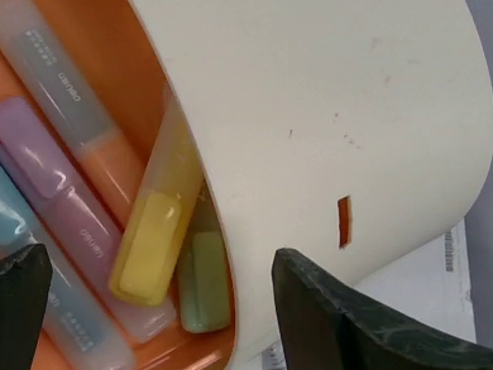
**If the image is covered over from the bottom upward, is the green highlighter at pixel (x=202, y=275) hidden before the yellow plastic highlighter at pixel (x=171, y=181)?**
Yes.

**If I flick the yellow plastic highlighter at pixel (x=171, y=181) sideways toward whichever left-or-right border of the image is farthest, does it go right or left?**
Right.

**If I add a logo on one half, which half keeps it off the yellow plastic highlighter at pixel (x=171, y=181), right or left?**
Right.

**Sweeping a ruler's edge top-to-bottom across the picture, which object does it meet first, the green highlighter at pixel (x=202, y=275) or the yellow plastic highlighter at pixel (x=171, y=181)?**
The yellow plastic highlighter.

